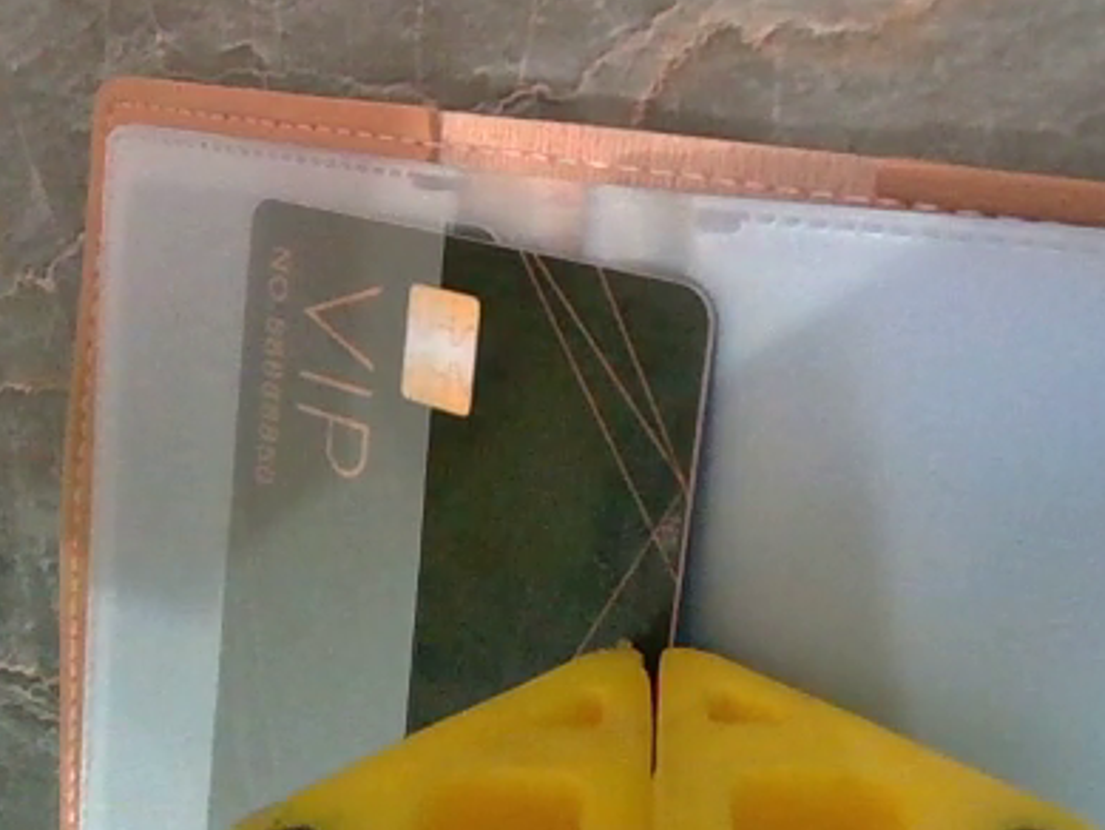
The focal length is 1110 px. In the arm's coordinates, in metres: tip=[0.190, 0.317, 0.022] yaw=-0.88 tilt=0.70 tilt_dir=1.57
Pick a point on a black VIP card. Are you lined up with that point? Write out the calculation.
Black VIP card: pixel (566, 476)
Where the gripper would land, going straight down: (690, 694)
Gap right in the image ≈ -0.010 m
Gap up in the image ≈ 0.019 m
Image right, in the arm's axes = (cos(yaw), sin(yaw)) = (cos(-0.88), sin(-0.88)) = (0.637, -0.771)
Image up, in the arm's axes = (-sin(yaw), cos(yaw)) = (0.771, 0.637)
Move = gap right × image right + gap up × image up = -0.010 × (0.637, -0.771) + 0.019 × (0.771, 0.637) = (0.008, 0.020) m
Target = tip + move = (0.190, 0.317) + (0.008, 0.020) = (0.198, 0.337) m
Distance to move = √(0.008² + 0.020²) = 0.022 m
Lined up (within 0.02 m)? 0.022 ≥ 0.02, so no
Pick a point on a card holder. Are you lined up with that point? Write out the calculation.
Card holder: pixel (595, 152)
Where the gripper would land, going straight down: (690, 694)
Gap right in the image ≈ -0.009 m
Gap up in the image ≈ 0.047 m
Image right, in the arm's axes = (cos(yaw), sin(yaw)) = (cos(-0.88), sin(-0.88)) = (0.637, -0.771)
Image up, in the arm's axes = (-sin(yaw), cos(yaw)) = (0.771, 0.637)
Move = gap right × image right + gap up × image up = -0.009 × (0.637, -0.771) + 0.047 × (0.771, 0.637) = (0.031, 0.037) m
Target = tip + move = (0.190, 0.317) + (0.031, 0.037) = (0.221, 0.354) m
Distance to move = √(0.031² + 0.037²) = 0.048 m
Lined up (within 0.02 m)? 0.048 ≥ 0.02, so no
